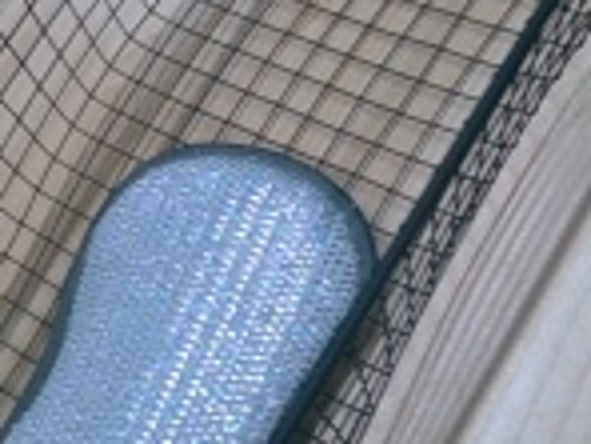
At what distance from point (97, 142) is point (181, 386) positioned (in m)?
0.106

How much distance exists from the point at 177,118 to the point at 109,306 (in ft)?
0.261

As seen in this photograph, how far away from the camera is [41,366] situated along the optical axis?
0.262 m

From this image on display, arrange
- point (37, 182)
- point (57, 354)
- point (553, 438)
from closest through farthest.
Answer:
point (553, 438), point (57, 354), point (37, 182)

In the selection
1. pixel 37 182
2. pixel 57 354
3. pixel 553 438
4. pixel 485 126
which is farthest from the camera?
pixel 37 182

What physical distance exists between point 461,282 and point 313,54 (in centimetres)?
9.9

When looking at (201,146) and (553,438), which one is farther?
(201,146)

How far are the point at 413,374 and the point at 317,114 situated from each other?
0.096 m

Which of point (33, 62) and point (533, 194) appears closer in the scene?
point (533, 194)

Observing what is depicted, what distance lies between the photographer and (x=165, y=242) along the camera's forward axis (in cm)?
26.7

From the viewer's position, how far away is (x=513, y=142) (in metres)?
0.275

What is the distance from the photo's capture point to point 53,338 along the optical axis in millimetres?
266

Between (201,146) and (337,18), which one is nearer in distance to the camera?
(201,146)

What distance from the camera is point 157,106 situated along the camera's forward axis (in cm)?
31.4

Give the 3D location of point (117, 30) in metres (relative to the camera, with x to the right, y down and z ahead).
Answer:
(-0.068, -0.071, 0.332)

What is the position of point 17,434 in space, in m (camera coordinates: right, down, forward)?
(-0.084, 0.064, 0.252)

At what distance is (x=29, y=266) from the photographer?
29.7cm

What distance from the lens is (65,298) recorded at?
273mm

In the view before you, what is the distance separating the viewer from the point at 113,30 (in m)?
0.332

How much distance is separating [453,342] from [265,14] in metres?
0.140

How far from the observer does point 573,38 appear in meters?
0.282

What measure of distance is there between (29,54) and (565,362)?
0.220 metres

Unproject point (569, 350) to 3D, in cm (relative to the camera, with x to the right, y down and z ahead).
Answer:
(7.5, 3.6, 24.4)
